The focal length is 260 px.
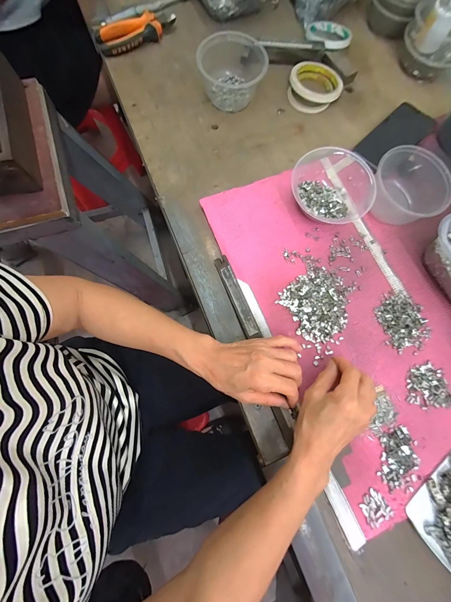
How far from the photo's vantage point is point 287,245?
41.2 cm

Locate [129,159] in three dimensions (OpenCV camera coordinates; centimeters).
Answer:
(-40.8, -59.8, 110.6)

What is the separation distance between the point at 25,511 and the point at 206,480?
0.318 meters

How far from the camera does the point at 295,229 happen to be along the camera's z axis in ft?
1.379

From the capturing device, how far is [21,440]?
0.220m

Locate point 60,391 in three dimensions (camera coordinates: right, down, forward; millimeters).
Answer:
(-167, 91, 263)

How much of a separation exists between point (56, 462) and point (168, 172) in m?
0.430

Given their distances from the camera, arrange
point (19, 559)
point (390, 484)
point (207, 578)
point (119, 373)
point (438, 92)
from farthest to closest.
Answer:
1. point (438, 92)
2. point (119, 373)
3. point (390, 484)
4. point (207, 578)
5. point (19, 559)

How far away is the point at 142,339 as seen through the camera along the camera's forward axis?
35.3 centimetres

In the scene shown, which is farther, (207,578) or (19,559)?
(207,578)

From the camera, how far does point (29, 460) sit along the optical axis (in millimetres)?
222

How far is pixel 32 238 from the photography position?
0.508m

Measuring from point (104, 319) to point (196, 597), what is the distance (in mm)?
308

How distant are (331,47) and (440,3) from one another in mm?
161

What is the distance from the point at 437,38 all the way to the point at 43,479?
0.831 meters

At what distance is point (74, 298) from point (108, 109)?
1.167 metres

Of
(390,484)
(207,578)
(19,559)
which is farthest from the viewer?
(390,484)

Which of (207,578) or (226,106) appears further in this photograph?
(226,106)

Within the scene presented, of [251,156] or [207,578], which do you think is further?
[251,156]

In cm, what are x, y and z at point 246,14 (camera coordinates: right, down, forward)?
(4.1, -56.3, 51.3)

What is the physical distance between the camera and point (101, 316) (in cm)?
33.7

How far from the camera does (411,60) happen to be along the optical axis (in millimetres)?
489

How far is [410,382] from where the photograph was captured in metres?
0.376
